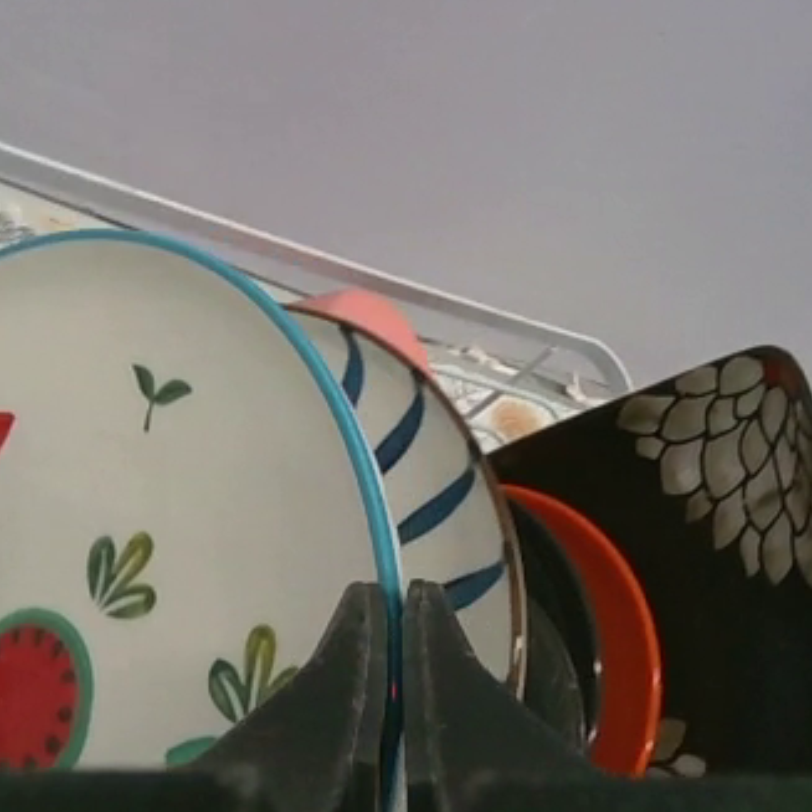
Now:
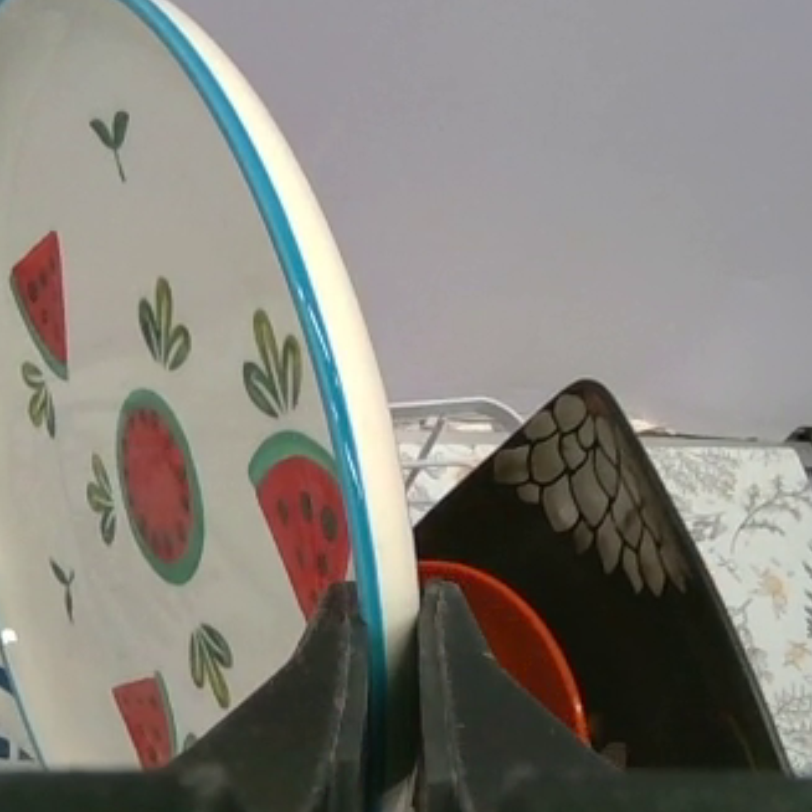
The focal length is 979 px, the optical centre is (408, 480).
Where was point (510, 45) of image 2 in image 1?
out of view
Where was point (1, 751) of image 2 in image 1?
out of view
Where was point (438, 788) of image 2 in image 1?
on the gripper
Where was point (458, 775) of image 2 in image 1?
on the gripper
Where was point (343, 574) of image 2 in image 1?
moved
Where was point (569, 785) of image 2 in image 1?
on the gripper
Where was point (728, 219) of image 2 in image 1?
out of view
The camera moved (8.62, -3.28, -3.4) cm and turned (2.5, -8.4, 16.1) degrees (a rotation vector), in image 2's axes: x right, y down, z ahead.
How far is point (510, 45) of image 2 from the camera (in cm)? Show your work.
Same point in image 1: out of view, so can't triangulate
Estimated depth ≈ 37.0 cm
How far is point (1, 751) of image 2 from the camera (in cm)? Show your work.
Same point in image 1: out of view, so can't triangulate
Estimated depth ≈ 39.2 cm
